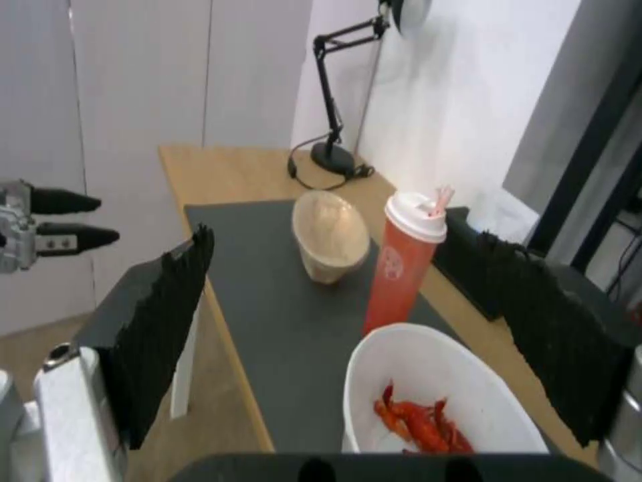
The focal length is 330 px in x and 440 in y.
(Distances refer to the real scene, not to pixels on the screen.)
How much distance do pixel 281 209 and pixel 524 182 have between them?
64.7 cm

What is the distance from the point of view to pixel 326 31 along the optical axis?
128.1 centimetres

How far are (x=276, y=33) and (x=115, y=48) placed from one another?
22.27 inches

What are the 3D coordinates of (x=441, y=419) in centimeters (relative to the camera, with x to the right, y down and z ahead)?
(15.9, 17.8, 42.7)

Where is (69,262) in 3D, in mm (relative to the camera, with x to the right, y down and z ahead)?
(-959, 61, 1222)

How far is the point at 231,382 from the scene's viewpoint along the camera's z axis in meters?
1.264

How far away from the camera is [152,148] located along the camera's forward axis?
3.961 feet

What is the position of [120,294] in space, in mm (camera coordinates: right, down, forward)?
(-51, 10, 82)

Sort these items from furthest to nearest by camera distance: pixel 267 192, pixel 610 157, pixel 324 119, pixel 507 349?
pixel 324 119 → pixel 610 157 → pixel 267 192 → pixel 507 349

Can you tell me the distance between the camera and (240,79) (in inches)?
50.31

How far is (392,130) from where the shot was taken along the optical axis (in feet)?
3.600

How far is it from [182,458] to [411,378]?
3.010 feet

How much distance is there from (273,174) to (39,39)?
0.749m

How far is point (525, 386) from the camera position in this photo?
0.559 meters

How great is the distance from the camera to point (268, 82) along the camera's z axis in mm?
1347

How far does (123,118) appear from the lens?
1.115 metres

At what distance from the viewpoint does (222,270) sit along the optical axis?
547 millimetres

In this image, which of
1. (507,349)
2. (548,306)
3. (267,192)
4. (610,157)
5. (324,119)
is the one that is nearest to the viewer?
(548,306)

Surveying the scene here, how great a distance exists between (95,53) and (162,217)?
49.6 cm

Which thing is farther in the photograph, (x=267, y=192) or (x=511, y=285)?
(x=267, y=192)

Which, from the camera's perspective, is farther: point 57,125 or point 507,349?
point 57,125

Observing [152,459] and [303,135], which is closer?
[152,459]

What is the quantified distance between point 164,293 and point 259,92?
1357 mm
